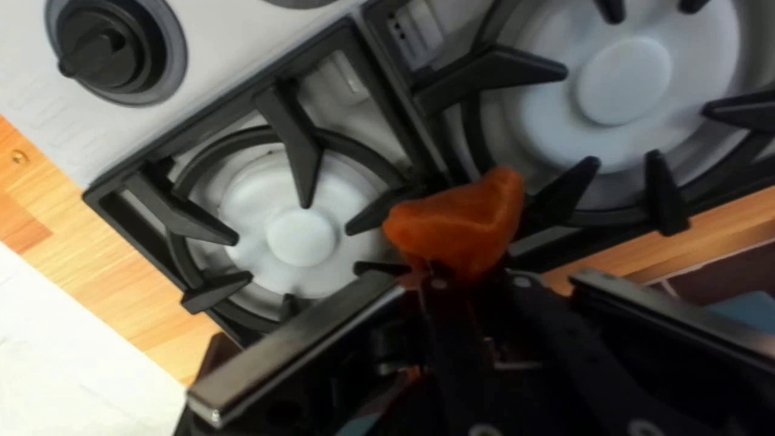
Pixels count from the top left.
- how wide would u say the orange toy is
(1) 12.7 centimetres
(2) 3.9 centimetres
(3) 22.9 centimetres
(4) 7.0 centimetres
- 2
- What distance is the black grates from the camera at?
(1) 10.9 centimetres
(2) 15.9 centimetres
- 2
- From the camera, how far is the orange toy?
(1) 28.3 centimetres
(2) 134.0 centimetres
(3) 61.6 centimetres
(4) 13.0 centimetres
- 4
